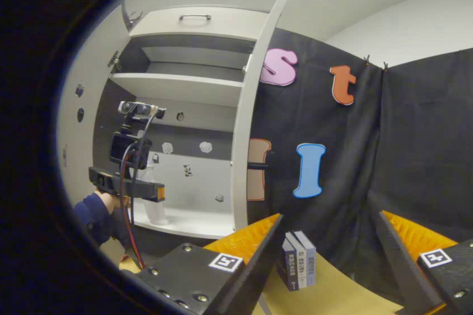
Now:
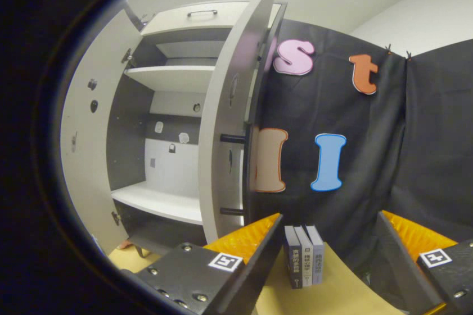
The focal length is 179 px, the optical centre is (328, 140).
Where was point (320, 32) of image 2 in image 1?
[303, 42]
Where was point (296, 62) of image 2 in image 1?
[279, 72]
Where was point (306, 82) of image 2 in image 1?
[289, 92]
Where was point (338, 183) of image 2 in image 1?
[318, 190]
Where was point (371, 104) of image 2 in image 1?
[348, 114]
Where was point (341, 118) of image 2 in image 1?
[321, 128]
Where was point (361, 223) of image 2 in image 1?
[341, 226]
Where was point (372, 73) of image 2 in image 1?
[350, 84]
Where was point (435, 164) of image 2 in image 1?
[409, 170]
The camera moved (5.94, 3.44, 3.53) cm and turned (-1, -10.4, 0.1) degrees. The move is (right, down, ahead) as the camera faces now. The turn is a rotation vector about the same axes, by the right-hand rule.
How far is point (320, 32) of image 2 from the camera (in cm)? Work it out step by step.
Match in image 1: (303, 42)
Lens distortion: too large to triangulate
Estimated depth ~ 80.8 cm
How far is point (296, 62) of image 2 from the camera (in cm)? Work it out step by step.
Match in image 1: (279, 72)
Lens distortion: too large to triangulate
Estimated depth ~ 74.3 cm
